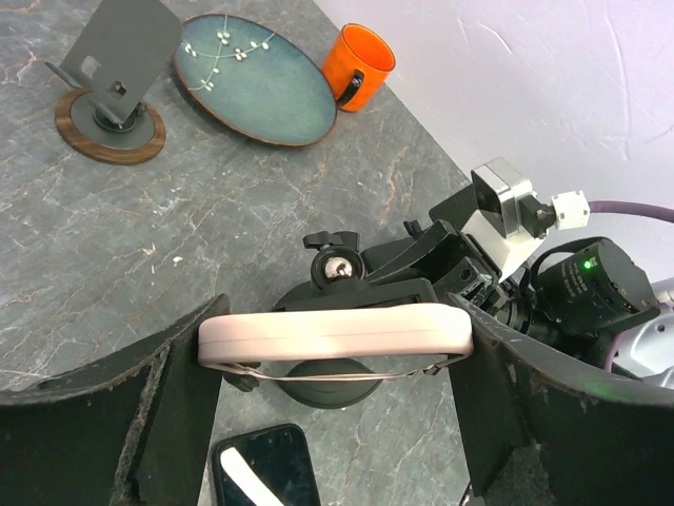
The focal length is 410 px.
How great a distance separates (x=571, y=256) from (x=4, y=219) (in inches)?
16.94

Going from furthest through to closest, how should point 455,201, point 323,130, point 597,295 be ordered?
point 323,130 > point 455,201 > point 597,295

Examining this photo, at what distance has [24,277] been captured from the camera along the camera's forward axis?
0.30 m

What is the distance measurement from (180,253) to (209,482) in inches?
7.45

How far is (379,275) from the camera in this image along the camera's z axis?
0.31 metres

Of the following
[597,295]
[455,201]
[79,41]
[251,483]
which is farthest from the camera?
[455,201]

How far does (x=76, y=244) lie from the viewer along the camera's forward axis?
330 millimetres

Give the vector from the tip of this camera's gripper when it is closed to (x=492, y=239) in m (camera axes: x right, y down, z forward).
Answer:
(0.106, -0.029, 0.140)

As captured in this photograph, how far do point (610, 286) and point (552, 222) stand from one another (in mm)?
70

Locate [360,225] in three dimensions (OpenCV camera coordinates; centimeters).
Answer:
(2.2, -3.6, 51.2)

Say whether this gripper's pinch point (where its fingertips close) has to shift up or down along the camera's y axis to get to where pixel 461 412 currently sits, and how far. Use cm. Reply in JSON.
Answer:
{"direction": "down", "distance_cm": 2.9}

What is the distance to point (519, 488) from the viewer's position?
84mm

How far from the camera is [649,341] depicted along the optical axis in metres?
0.31

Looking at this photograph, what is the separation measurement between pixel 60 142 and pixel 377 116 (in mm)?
434

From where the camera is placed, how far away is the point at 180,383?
9.8 cm

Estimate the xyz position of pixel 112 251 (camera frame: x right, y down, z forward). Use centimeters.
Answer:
(-19.3, -0.3, 34.2)

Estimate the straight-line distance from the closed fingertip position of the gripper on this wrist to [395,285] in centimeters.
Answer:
12.8

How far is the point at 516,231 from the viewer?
0.27 meters

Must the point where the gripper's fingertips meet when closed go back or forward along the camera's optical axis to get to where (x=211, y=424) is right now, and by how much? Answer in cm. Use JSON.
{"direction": "back", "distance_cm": 2.8}

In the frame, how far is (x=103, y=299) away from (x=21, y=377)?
0.07m

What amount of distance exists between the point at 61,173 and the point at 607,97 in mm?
673

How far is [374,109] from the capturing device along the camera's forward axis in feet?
2.15

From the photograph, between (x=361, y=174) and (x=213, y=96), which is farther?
(x=361, y=174)

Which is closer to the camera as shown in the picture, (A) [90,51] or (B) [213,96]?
(A) [90,51]

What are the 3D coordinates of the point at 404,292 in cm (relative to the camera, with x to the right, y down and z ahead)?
(4.0, 2.4, 26.5)

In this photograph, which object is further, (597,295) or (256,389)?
(256,389)

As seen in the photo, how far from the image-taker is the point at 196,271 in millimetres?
373
